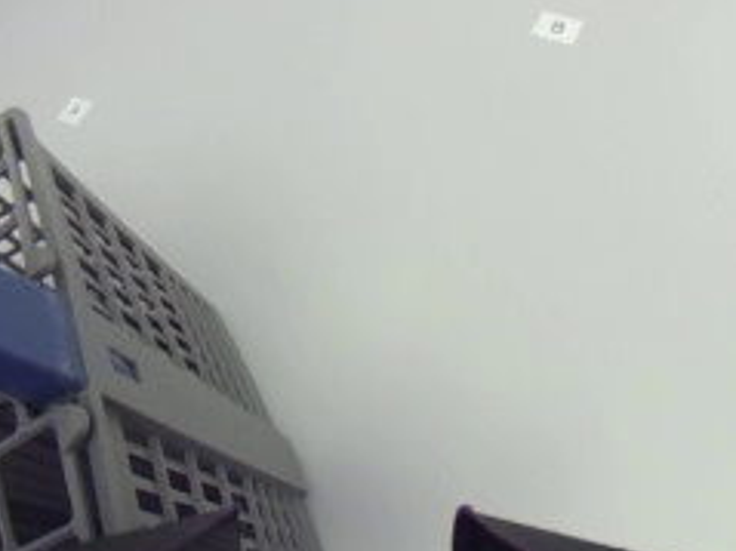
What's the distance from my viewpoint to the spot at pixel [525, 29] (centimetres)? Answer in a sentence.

The spot at pixel [525, 29] lies at roughly 27.1 cm from the camera.

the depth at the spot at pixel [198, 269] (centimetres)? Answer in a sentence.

The estimated depth of the spot at pixel [198, 269] from the camera is 26.4 cm.

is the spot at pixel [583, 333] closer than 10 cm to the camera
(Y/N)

N

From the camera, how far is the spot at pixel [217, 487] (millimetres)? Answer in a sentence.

The depth of the spot at pixel [217, 487] is 161 mm.

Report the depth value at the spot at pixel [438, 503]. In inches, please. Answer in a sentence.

The spot at pixel [438, 503] appears at a camera distance of 8.0 in.

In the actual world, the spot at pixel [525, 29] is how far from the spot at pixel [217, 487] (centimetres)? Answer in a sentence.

The segment joining the spot at pixel [525, 29] and the spot at pixel [217, 487] has a length of 21.4 cm.

